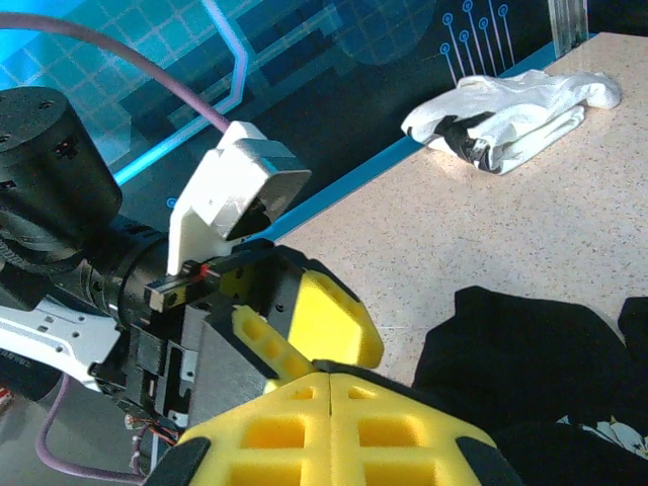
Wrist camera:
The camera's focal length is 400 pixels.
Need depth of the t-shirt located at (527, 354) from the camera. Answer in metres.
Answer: 0.337
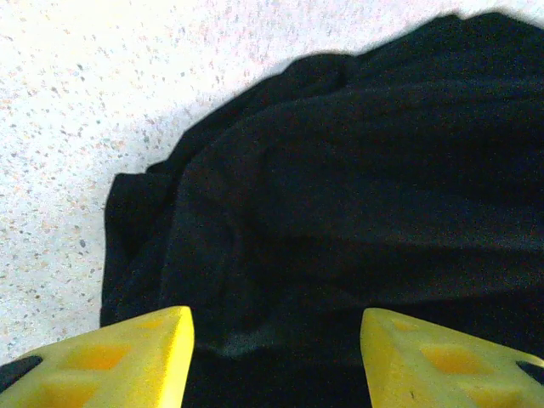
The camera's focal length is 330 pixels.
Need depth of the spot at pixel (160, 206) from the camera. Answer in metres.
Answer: 0.200
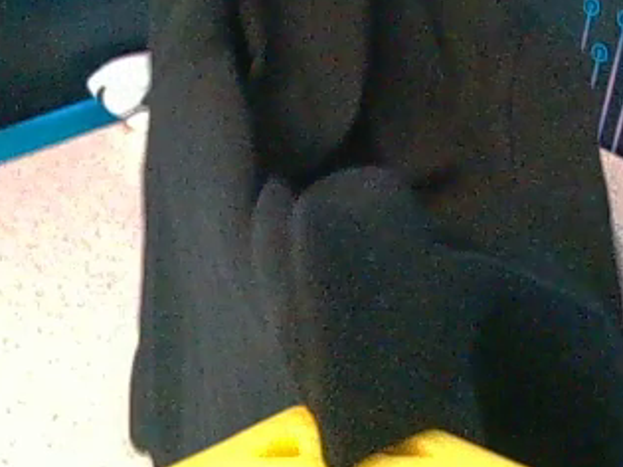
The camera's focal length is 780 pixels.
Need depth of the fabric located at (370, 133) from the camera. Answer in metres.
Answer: 0.239
